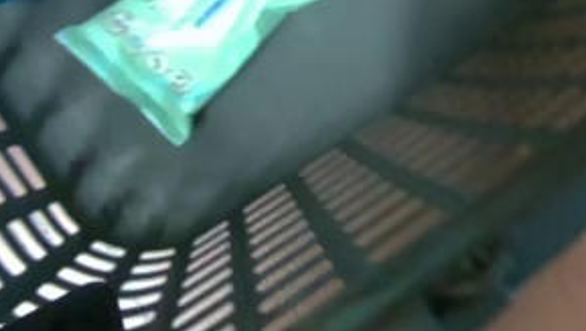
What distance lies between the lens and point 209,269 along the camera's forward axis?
0.31 metres

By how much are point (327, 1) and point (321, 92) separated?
5.6 centimetres

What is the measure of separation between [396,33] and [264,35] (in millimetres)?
82

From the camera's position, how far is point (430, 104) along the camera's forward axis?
34.5 cm

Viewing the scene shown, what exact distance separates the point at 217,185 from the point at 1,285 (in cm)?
13.7

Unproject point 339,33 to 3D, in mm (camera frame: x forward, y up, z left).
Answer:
(398, 80, -28)

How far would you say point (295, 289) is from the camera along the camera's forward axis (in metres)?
0.22

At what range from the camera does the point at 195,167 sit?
0.40m

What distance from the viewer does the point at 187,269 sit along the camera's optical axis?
33.6cm

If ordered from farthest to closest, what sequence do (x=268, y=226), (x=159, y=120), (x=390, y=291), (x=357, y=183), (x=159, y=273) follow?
(x=159, y=120) → (x=159, y=273) → (x=268, y=226) → (x=357, y=183) → (x=390, y=291)

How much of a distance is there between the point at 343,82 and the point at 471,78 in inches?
3.36

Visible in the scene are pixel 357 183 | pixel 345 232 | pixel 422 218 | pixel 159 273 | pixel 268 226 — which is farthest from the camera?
pixel 159 273

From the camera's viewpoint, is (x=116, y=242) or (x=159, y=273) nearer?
(x=159, y=273)

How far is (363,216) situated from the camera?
24.4 cm

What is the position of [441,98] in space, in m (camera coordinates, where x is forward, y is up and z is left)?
(0.341, 0.035, -0.078)

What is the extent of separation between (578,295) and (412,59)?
0.21 metres

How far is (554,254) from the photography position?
165 millimetres

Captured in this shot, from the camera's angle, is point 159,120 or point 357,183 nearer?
point 357,183

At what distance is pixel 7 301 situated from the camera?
283 millimetres

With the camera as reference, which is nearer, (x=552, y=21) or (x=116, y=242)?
(x=552, y=21)

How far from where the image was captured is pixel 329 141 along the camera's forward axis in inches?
15.70

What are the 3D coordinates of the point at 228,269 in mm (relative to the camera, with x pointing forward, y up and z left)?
(294, -42, 25)

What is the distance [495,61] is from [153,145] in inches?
7.83
